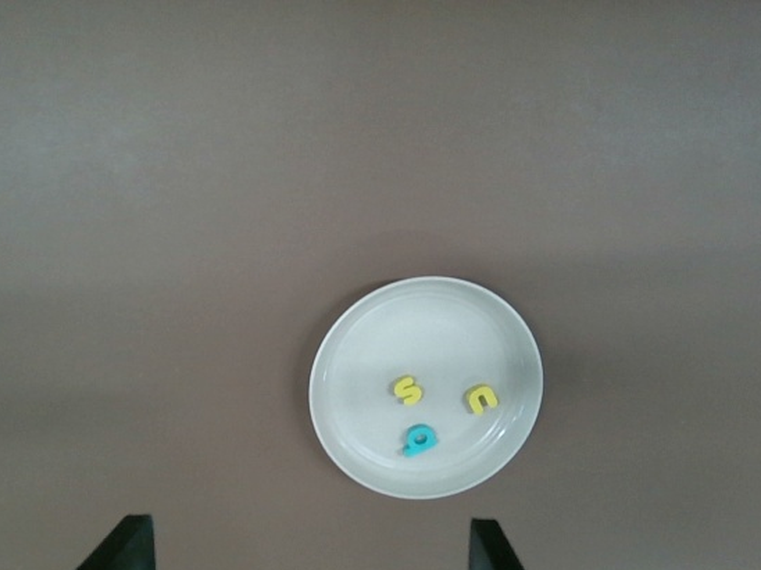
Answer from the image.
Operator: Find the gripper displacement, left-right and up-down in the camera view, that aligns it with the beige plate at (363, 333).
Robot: right 0.023 m and up 0.027 m
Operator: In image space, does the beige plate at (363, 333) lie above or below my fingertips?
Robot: above
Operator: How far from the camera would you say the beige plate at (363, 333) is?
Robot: 0.450 m
